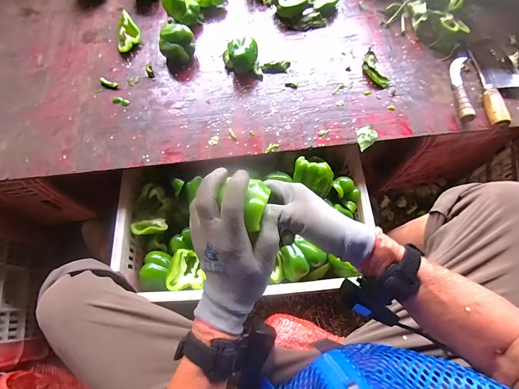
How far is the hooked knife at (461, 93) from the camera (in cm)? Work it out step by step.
Opposite edges: (457, 57), (467, 122)
Actual span across the line of sight ≈ 13.9 cm
Span in pixels = √((467 − 457)² + (122 − 57)²) = 66 px
Focal length ≈ 290 px
Distance = focal length × actual span / span in pixels = 290 × 13.9 / 66 = 61.1 cm
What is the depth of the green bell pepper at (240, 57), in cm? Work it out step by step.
Opposite edges: (244, 37), (244, 74)
Actual span across the line of sight ≈ 8.0 cm
Span in pixels = 74 − 37 = 37 px
Distance = focal length × actual span / span in pixels = 290 × 8.0 / 37 = 62.7 cm
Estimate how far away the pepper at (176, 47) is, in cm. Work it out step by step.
Opposite edges: (177, 23), (177, 66)
Actual span across the line of sight ≈ 9.5 cm
Span in pixels = 66 − 23 = 43 px
Distance = focal length × actual span / span in pixels = 290 × 9.5 / 43 = 64.1 cm
